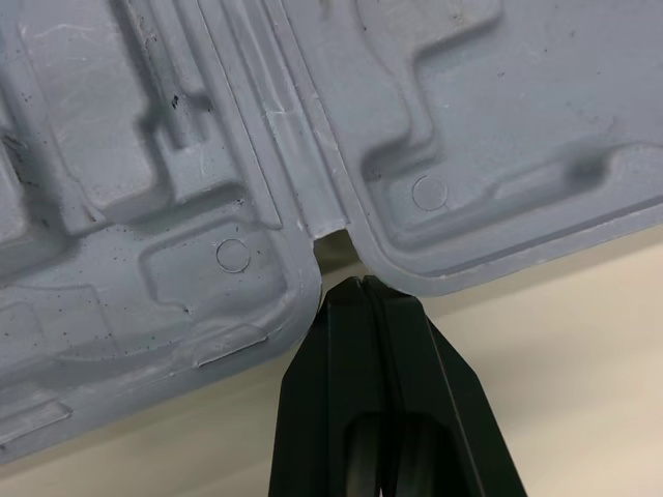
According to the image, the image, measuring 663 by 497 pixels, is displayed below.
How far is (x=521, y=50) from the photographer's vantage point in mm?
93

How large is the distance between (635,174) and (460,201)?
0.120 feet

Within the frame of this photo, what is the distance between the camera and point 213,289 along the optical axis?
97 mm

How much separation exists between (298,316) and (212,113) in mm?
48

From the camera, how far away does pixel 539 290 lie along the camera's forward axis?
98mm

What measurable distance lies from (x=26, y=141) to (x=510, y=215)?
0.109m

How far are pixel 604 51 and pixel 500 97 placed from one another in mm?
26

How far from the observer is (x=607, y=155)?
88 mm

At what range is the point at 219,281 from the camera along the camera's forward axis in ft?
0.317

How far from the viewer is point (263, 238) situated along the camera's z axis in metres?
0.093

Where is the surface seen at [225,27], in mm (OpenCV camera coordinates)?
(-22, -47, 84)

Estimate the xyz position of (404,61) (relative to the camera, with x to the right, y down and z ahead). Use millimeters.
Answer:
(16, -42, 89)

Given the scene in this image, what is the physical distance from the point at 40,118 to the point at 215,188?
4.2 cm

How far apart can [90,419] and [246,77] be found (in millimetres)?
84

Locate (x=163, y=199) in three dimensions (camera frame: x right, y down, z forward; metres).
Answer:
(-0.038, -0.011, 0.092)

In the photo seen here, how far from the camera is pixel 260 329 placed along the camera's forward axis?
88 millimetres

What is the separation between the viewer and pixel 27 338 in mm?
98

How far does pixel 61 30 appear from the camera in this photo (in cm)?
8.7
